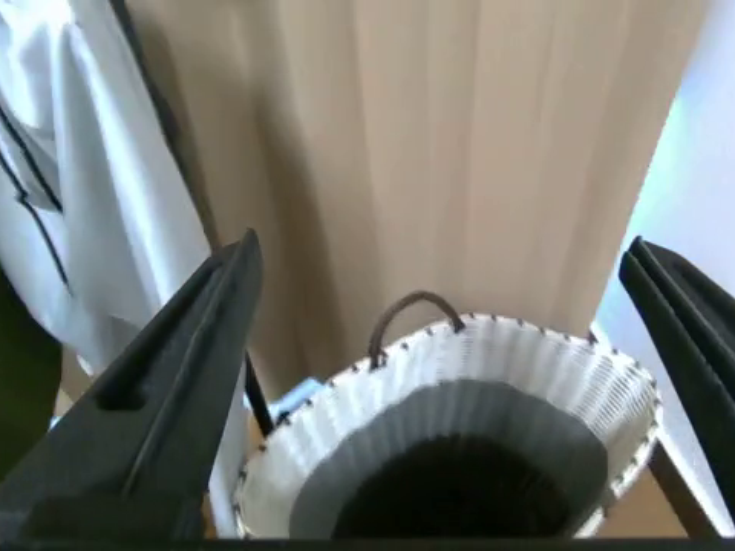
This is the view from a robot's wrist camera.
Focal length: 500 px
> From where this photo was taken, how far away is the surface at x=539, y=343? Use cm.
69.3 cm.
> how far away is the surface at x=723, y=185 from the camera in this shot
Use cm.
74.4 cm.
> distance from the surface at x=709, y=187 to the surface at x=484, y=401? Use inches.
19.9 in.
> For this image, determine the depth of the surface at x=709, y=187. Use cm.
76.4 cm.
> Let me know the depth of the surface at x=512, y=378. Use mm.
750 mm.
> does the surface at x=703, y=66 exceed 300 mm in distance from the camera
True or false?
True.
